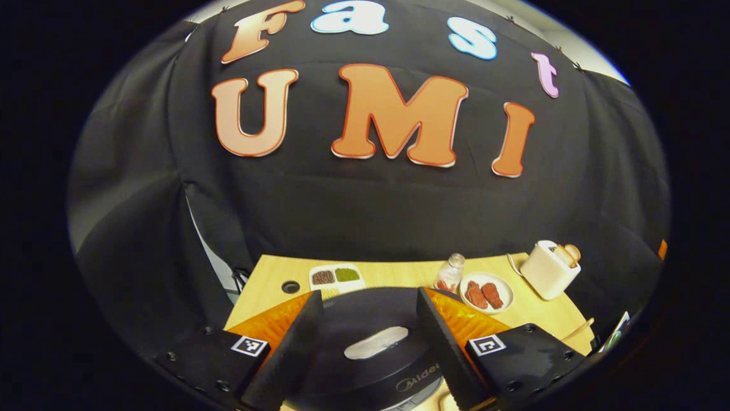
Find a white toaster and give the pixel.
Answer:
(549,269)

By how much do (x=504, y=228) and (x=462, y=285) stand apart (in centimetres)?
32.7

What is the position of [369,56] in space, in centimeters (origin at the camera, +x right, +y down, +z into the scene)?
(1.0, -42.8, 37.9)

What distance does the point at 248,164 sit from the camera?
0.542 meters

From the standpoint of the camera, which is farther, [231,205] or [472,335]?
[231,205]

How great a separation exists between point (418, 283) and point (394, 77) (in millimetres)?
664

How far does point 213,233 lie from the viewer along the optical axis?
713 mm

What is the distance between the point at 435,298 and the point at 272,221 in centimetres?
64.0

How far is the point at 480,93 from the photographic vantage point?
1.370 ft

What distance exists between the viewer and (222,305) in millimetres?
793

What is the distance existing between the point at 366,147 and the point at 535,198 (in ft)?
2.246

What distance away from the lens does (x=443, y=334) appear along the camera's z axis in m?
0.082

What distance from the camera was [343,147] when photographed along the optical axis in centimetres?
50.6

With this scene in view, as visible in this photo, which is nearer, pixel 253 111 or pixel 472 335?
pixel 472 335

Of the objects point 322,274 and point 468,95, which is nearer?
point 468,95

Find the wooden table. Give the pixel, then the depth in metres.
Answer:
(397, 273), 0.606 metres

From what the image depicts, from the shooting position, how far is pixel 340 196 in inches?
22.98

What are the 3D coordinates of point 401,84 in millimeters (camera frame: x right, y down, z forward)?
(90, -346, 418)

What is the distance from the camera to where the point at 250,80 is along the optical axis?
394 mm

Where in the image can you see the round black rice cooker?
(366, 364)
